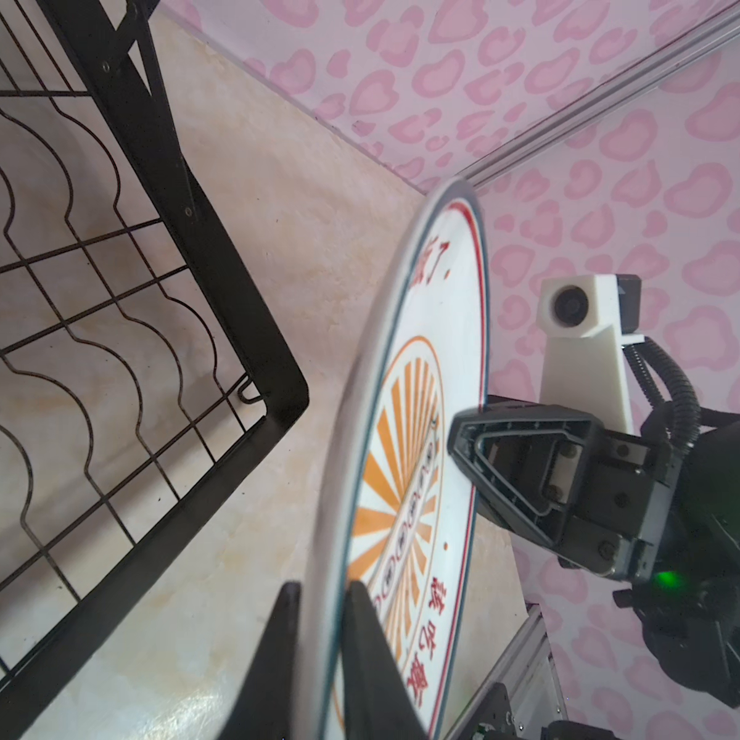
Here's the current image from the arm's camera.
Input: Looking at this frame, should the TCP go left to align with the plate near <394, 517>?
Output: No.
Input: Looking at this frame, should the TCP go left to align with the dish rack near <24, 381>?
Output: Yes.
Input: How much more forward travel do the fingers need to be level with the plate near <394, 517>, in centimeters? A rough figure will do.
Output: About 4 centimeters along the axis.
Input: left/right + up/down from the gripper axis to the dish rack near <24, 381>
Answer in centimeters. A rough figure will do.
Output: Move the gripper 16 centimeters to the left and 2 centimeters down.
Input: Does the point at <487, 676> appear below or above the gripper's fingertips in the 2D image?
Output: In the 2D image, the point at <487, 676> is below the gripper's fingertips.
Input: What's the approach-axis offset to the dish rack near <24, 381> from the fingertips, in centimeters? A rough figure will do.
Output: The dish rack near <24, 381> is 14 centimeters ahead.
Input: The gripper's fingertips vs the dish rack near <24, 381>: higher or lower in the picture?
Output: The gripper's fingertips are lower in the picture.
